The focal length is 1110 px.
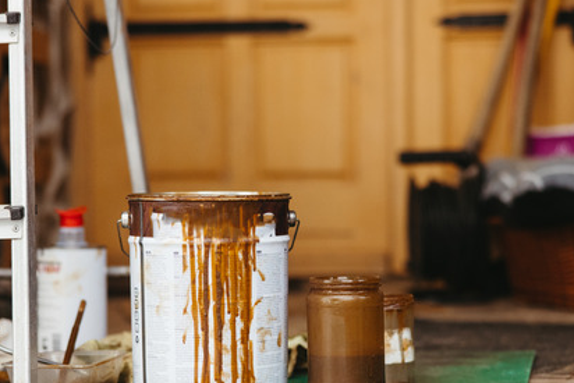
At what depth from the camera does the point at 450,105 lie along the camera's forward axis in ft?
12.5

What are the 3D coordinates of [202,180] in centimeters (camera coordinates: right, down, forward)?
(-29, -4, 388)

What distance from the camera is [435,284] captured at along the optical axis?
11.1 ft

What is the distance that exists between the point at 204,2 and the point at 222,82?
286mm

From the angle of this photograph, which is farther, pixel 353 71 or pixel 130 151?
pixel 353 71

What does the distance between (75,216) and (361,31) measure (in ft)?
6.83

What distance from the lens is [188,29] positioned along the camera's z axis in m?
3.85

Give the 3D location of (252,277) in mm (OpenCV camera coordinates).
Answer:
(-46, 116, 1491)

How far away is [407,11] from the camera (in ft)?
12.4

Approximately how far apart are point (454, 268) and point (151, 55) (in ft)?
4.53

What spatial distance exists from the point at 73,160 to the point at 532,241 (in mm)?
1642

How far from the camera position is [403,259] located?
3.77 meters

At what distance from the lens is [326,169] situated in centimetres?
383

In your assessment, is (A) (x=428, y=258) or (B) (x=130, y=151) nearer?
(B) (x=130, y=151)

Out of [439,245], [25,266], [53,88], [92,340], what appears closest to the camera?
[25,266]

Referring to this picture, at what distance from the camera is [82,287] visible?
1.88m

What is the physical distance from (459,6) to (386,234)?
81 centimetres

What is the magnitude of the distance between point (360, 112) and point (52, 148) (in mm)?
1043

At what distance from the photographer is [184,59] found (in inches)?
152

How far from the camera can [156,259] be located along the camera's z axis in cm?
149

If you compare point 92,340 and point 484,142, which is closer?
point 92,340

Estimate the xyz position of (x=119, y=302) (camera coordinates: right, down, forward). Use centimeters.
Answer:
(-46, 31, 306)

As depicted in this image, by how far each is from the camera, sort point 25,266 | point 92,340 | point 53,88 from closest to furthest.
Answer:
point 25,266 → point 92,340 → point 53,88
